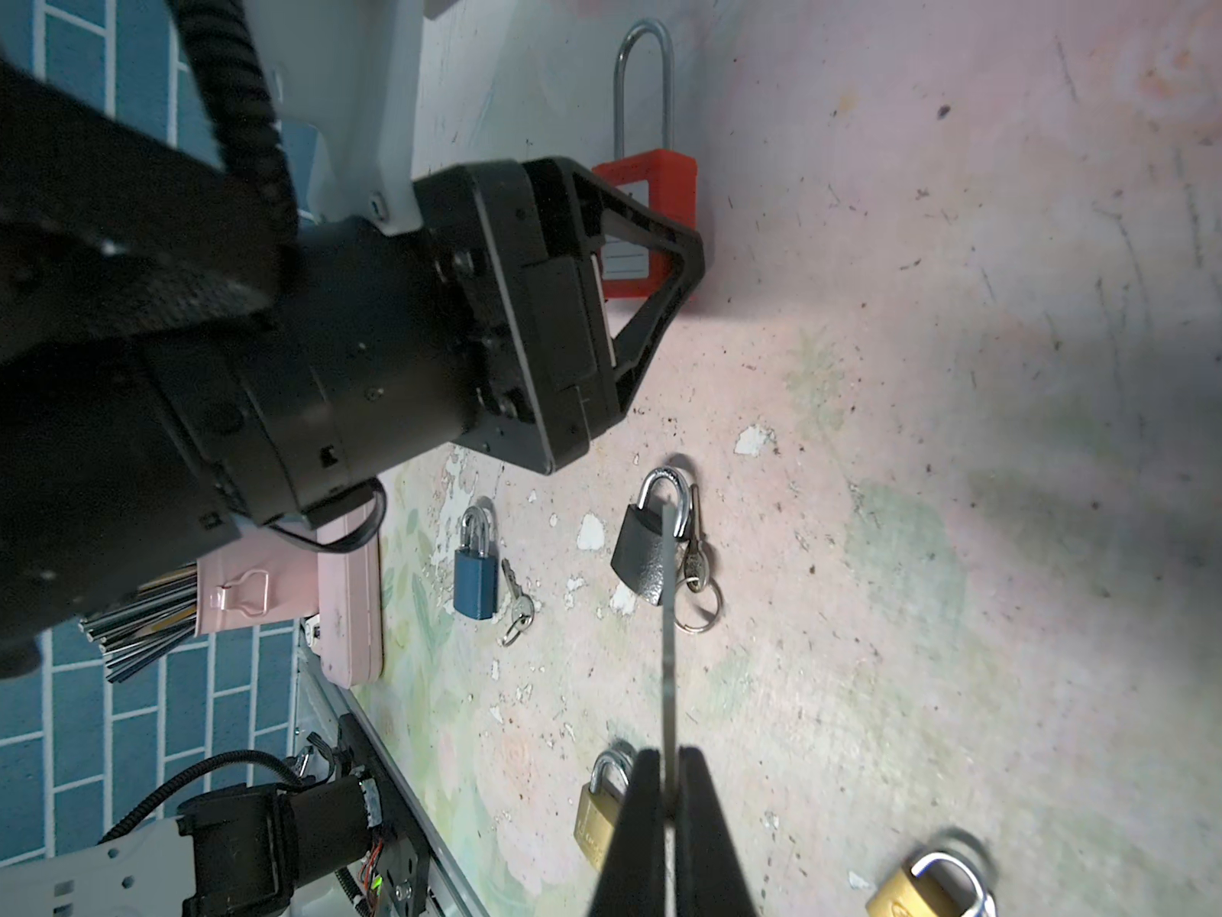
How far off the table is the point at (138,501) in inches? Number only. 6.2
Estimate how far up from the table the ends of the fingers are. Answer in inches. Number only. 3.6
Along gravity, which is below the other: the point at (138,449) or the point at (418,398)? point at (418,398)
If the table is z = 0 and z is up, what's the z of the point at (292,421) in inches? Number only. 5.4
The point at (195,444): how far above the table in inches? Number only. 5.9
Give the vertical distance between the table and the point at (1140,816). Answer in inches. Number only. 0.0
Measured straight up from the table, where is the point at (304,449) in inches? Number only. 5.3
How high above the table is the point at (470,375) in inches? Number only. 3.9
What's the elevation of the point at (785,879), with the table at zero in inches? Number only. 0.0
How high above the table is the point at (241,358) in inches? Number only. 5.7
